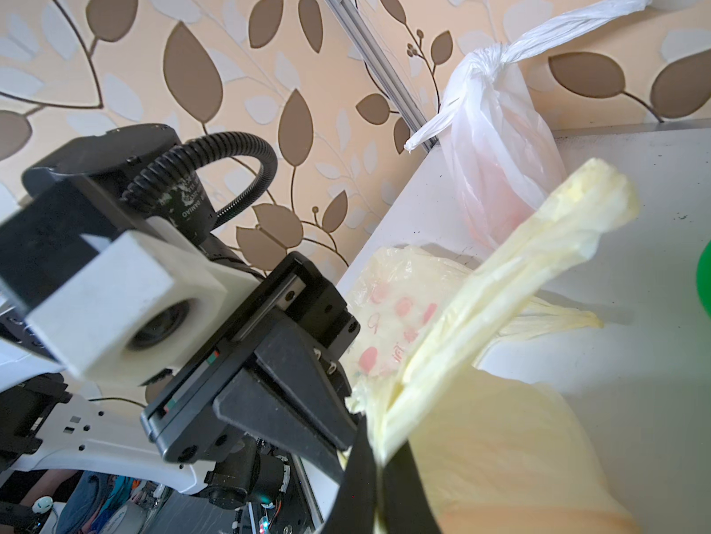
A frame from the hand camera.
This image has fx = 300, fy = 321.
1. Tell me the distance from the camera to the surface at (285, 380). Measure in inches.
5.7in
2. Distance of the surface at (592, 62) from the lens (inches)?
16.3in
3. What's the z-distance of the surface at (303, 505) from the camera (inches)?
19.0in
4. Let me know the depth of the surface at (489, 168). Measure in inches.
15.1in
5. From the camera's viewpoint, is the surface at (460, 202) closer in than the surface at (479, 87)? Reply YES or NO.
NO
